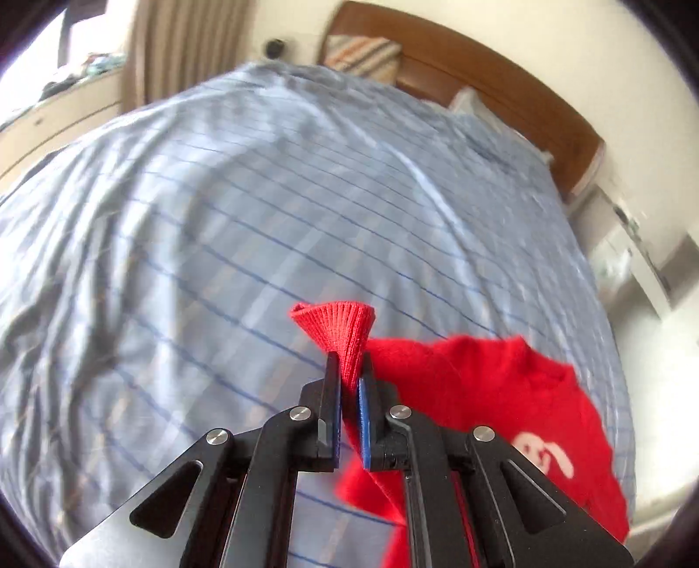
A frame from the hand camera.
At what distance from the camera does the spot at pixel <437, 73> appear? Roughly is fine. 1037 mm
At what distance from the camera does the spot at pixel <215, 307> appear? Roughly is fine. 231 mm
At what distance from the camera does the spot at pixel <429, 232> appear? Roughly is fine. 422 mm
At what distance from the camera does the spot at pixel <283, 341> appear? Roughly is fine. 235 mm
At what distance from the camera does the spot at pixel <525, 353> appear? Roughly is fine. 308 mm
At what distance from the camera does the spot at pixel <395, 307> appear? Roughly is fine. 299 mm
Between the spot at pixel <525, 353> and the spot at pixel <395, 307>, how far is it? Roughly is fine. 205 mm
Say the depth of the spot at pixel <247, 243>. Roughly is fine. 284 mm
